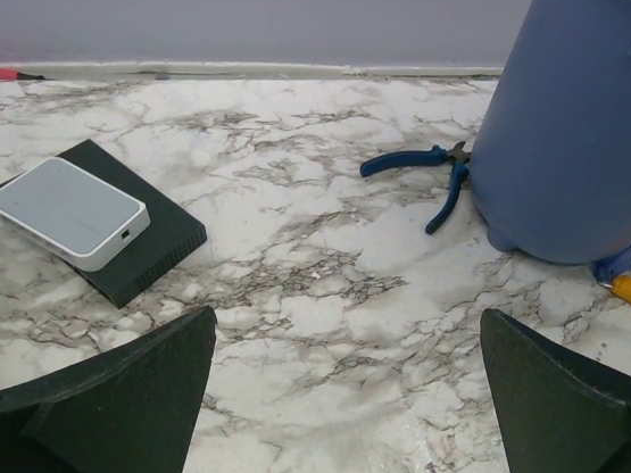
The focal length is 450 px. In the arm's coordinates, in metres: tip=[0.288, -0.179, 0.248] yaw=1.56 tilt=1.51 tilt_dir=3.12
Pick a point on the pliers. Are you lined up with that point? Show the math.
Pliers: at (436, 157)
Spot straight below the gripper: (297, 466)
Gap right in the picture ≈ 0.131 m
Gap up in the picture ≈ 0.342 m
Picture right, in the arm's axes = (cos(yaw), sin(yaw)) = (cos(1.56), sin(1.56)) = (0.011, 1.000)
Picture up, in the arm's axes = (-sin(yaw), cos(yaw)) = (-1.000, 0.011)
Move = gap right * picture right + gap up * picture up = 0.131 * (0.011, 1.000) + 0.342 * (-1.000, 0.011) = (-0.341, 0.135) m
Target = tip + move = (0.288, -0.179) + (-0.341, 0.135) = (-0.053, -0.044) m
Distance to move = sqrt((-0.341)^2 + 0.135^2) = 0.367 m
Lined up (within 0.02 m)? 0.367 >= 0.02, so no
